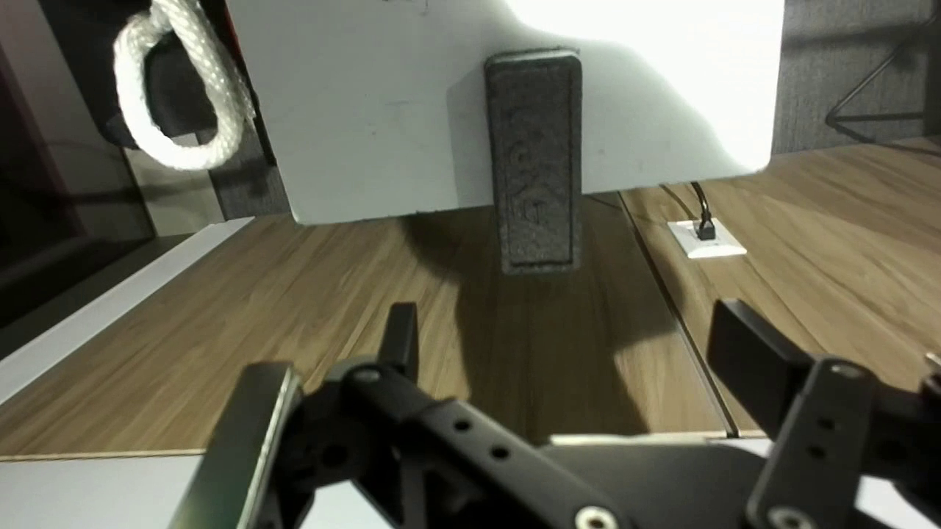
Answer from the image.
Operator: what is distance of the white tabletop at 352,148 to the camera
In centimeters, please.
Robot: From the viewpoint of this photo, the white tabletop at 352,148 is 33.7 cm away.
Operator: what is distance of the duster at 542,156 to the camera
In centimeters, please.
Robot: From the viewpoint of this photo, the duster at 542,156 is 30.4 cm away.
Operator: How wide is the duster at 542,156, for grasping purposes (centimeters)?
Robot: From the image, the width of the duster at 542,156 is estimated at 5.0 cm.
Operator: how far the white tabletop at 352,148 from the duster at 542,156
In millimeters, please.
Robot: The straight-line distance between the white tabletop at 352,148 and the duster at 542,156 is 120 mm.
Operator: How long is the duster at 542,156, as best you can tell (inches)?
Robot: The object referred to as the duster at 542,156 is roughly 5.1 in long.
